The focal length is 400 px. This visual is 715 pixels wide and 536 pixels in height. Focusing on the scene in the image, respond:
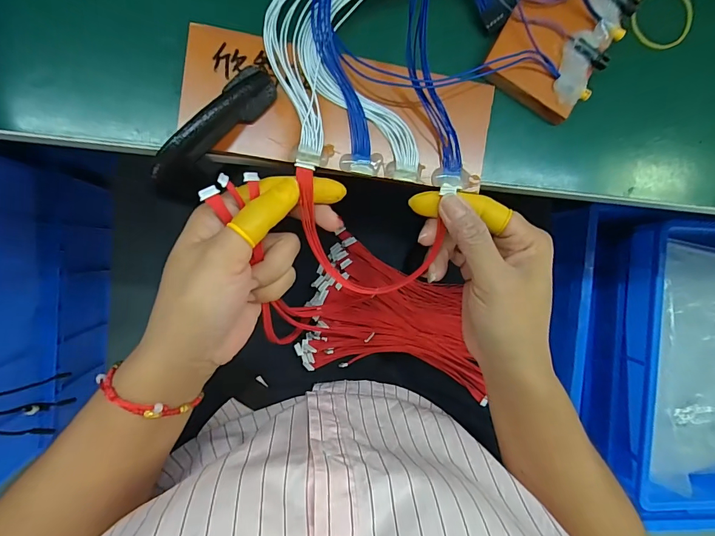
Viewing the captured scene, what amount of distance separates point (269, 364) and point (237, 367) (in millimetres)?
30

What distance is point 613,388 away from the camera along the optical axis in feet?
2.13

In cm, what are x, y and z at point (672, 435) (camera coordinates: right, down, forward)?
(45.4, 24.1, 57.1)

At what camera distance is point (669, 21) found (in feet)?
0.97

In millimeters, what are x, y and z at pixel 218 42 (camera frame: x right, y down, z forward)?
(-85, -138, 242)

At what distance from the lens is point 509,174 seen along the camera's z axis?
0.28m

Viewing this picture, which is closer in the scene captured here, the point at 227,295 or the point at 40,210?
the point at 227,295

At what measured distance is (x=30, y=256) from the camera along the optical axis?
655 mm

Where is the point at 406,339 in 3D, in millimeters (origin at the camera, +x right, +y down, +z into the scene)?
(51, 74, 409)

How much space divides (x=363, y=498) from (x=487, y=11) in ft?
1.05

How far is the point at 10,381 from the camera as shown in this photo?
614 mm

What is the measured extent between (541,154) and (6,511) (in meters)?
0.42

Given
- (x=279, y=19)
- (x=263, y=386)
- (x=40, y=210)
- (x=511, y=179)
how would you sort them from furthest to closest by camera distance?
1. (x=40, y=210)
2. (x=263, y=386)
3. (x=511, y=179)
4. (x=279, y=19)

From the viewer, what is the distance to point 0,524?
242 millimetres

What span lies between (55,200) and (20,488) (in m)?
0.60

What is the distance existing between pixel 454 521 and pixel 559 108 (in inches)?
10.66

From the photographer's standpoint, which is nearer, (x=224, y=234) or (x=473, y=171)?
(x=224, y=234)

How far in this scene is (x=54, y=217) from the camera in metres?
0.70

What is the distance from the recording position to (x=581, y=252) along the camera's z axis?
24.15 inches

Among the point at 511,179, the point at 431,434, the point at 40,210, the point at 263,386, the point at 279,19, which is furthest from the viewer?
the point at 40,210

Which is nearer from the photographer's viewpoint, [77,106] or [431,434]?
[77,106]

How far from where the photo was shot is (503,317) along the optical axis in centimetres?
24.8

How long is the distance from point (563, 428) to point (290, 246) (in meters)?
0.24
